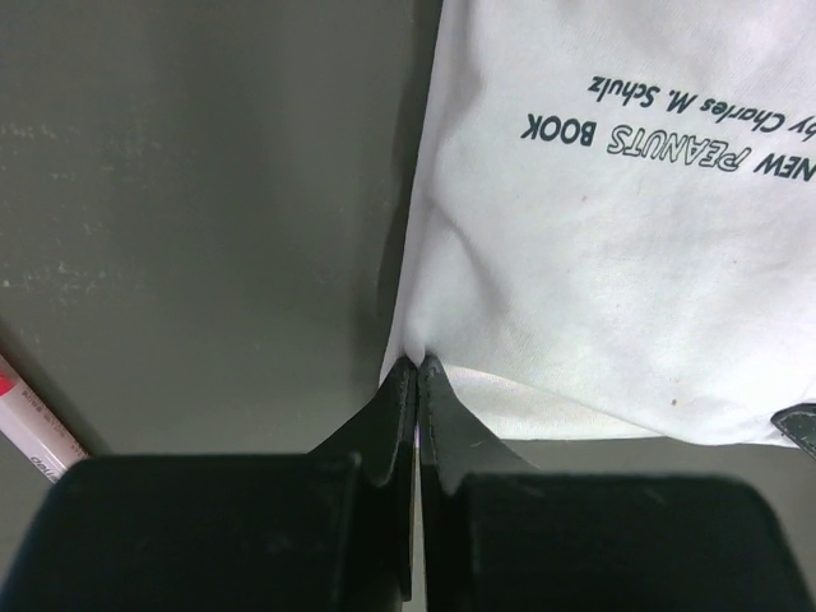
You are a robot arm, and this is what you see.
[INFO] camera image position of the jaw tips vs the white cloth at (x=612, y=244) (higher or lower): lower
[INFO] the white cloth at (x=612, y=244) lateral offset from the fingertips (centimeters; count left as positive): -5.2
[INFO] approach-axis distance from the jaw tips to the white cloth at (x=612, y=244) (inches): 0.7
